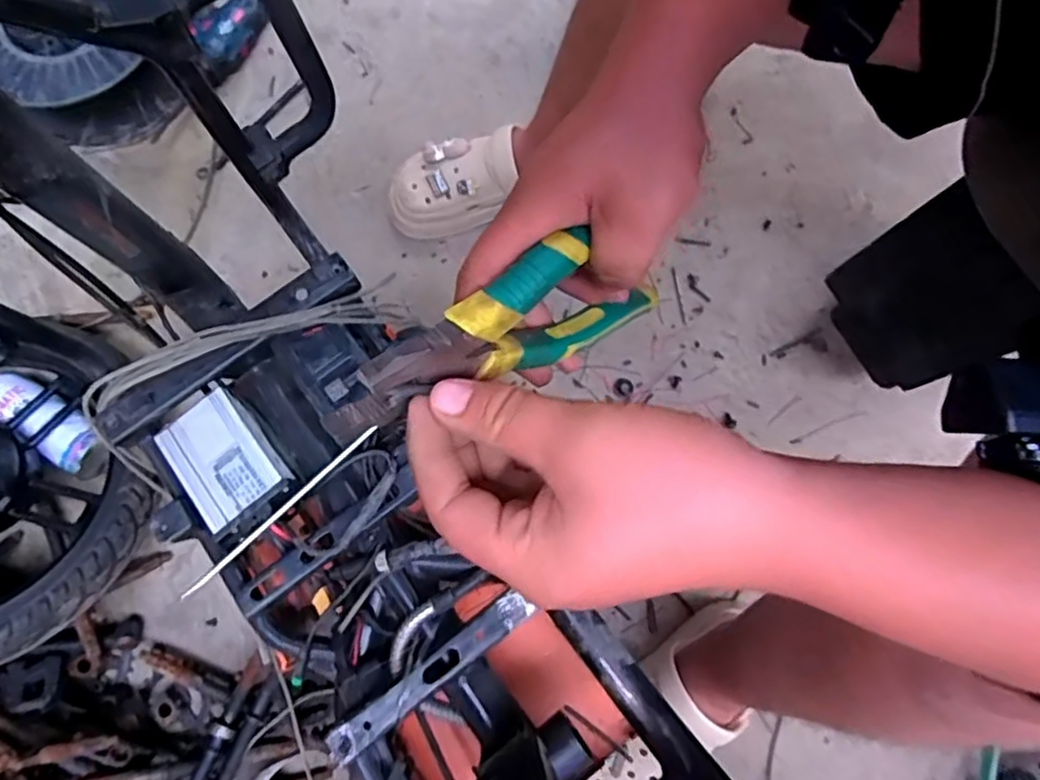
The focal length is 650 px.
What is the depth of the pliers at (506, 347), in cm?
27.9
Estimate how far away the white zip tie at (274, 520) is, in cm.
49.3
